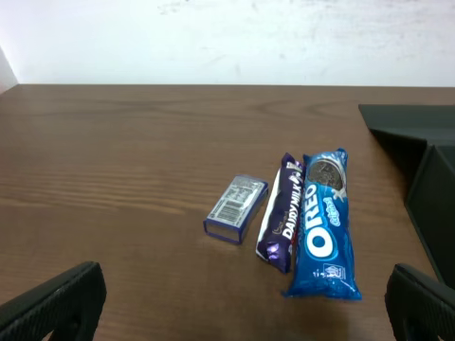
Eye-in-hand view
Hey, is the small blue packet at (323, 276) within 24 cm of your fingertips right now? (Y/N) Y
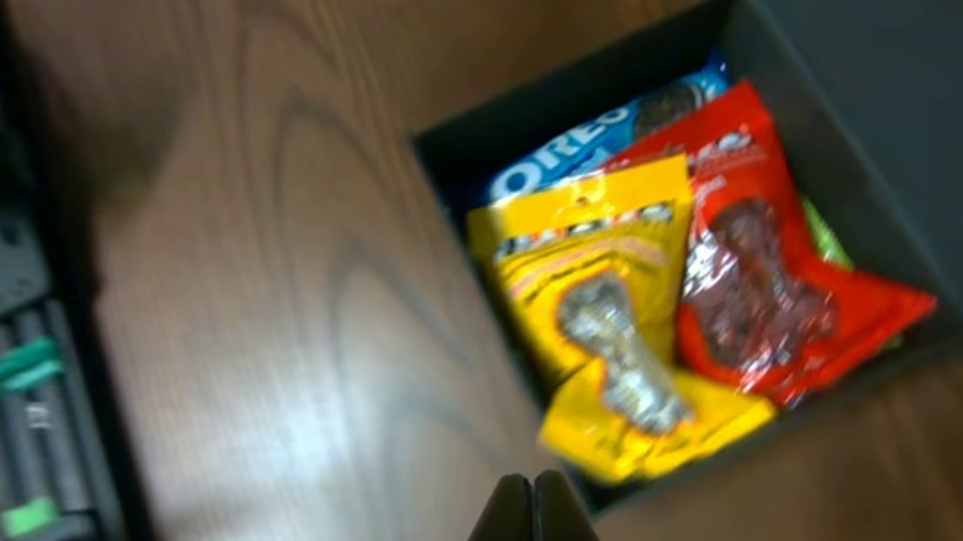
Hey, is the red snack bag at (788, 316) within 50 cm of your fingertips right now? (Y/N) Y
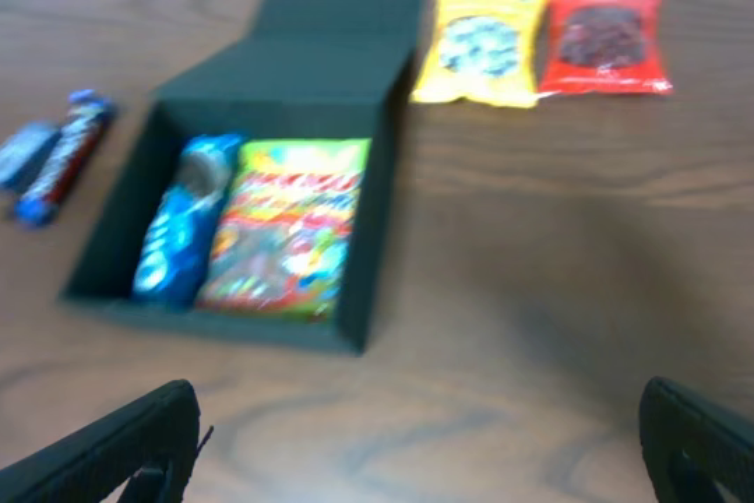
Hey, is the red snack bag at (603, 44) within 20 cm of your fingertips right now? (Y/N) N
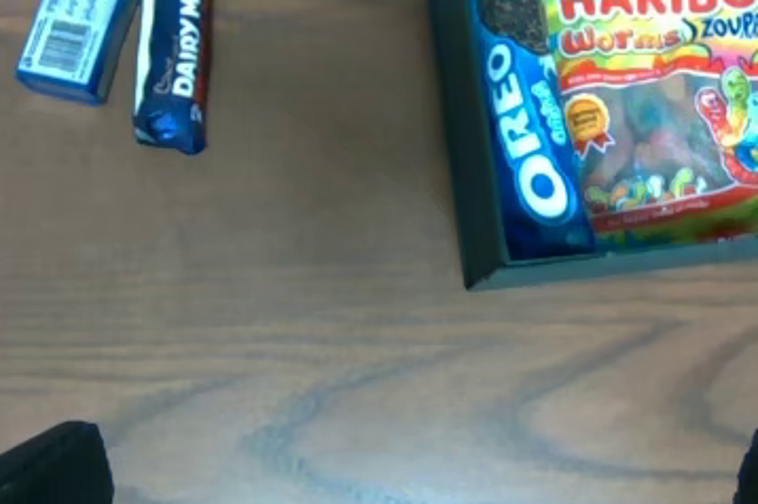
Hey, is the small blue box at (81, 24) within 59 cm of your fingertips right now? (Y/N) Y
